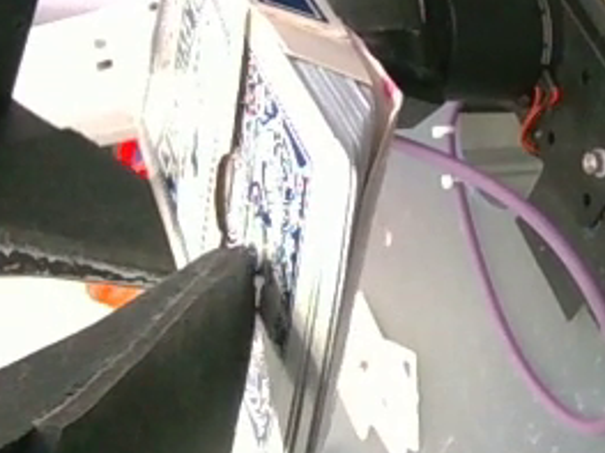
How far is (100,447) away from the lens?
0.09 m

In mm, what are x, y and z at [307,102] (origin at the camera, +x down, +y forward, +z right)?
(-16, 130, 1)

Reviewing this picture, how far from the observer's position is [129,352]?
0.10m

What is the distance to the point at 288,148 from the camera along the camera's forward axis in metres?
0.14

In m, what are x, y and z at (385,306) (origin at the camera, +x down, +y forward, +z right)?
(0.054, 0.684, 0.058)

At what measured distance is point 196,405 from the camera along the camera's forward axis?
123mm

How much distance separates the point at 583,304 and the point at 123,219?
1.013ft

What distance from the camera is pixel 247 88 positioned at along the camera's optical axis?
0.15 meters

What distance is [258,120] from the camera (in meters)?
0.15

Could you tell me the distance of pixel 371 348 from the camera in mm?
706

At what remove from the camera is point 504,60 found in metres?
0.46

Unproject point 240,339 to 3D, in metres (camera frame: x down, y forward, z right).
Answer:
(0.015, 0.143, -0.008)

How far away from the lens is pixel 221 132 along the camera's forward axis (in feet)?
0.55
